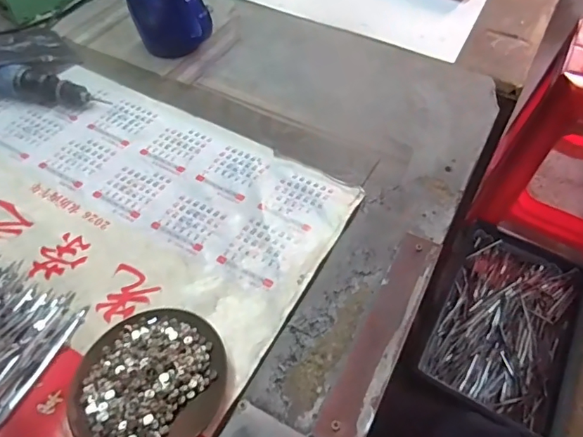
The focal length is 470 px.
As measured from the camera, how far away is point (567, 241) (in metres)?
1.054

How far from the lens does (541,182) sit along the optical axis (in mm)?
1342

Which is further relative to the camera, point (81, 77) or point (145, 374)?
point (81, 77)

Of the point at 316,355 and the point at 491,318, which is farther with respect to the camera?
the point at 491,318

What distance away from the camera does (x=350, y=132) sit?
1.819 feet

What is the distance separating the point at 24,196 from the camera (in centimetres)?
51.9

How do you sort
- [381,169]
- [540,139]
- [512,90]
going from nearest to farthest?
[381,169] < [512,90] < [540,139]

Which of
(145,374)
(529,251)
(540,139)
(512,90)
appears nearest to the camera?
(145,374)

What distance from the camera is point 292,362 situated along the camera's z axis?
1.322 ft

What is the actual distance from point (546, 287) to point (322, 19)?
2.684 feet

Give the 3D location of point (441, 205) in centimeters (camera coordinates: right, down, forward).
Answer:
(15.8, -1.4, 48.3)

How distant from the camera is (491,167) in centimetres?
109.8

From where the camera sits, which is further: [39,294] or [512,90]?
[512,90]

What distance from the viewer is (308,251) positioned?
0.460m

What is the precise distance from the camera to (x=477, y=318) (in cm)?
106.2

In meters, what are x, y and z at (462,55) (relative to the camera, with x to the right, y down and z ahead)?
(0.248, -0.235, 0.645)

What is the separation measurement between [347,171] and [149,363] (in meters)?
0.274

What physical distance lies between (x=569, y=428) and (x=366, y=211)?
0.810 metres

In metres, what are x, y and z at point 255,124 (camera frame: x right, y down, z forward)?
(-0.042, -0.116, 0.569)

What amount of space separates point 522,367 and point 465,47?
2.317 feet

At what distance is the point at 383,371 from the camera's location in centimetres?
38.9

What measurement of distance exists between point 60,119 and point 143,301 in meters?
0.287

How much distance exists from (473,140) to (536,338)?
694 mm
